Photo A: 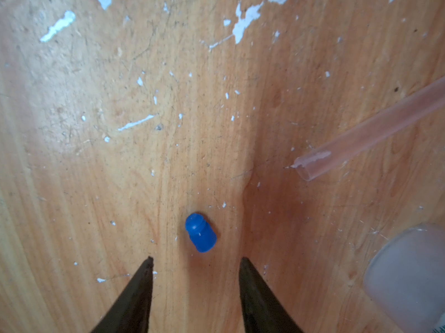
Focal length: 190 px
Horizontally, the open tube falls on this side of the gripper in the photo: right
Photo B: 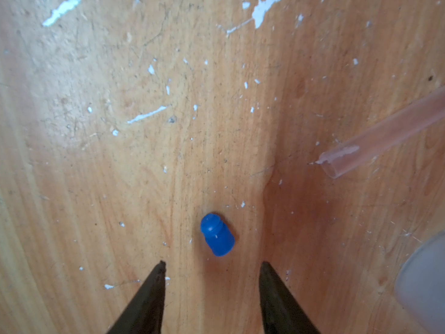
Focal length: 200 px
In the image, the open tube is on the right.
